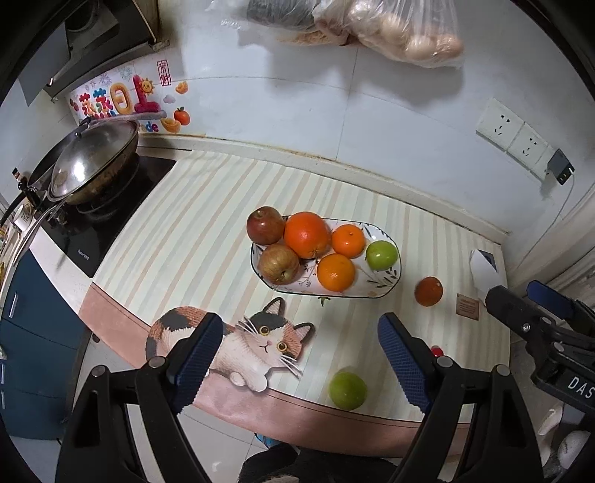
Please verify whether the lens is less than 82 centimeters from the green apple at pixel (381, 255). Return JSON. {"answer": true}
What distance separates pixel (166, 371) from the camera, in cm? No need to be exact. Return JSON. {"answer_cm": 7}
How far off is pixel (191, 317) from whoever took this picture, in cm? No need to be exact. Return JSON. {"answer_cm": 35}
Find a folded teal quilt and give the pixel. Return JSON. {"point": null}
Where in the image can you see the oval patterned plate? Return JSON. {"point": [387, 286]}
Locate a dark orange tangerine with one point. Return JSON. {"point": [428, 291]}
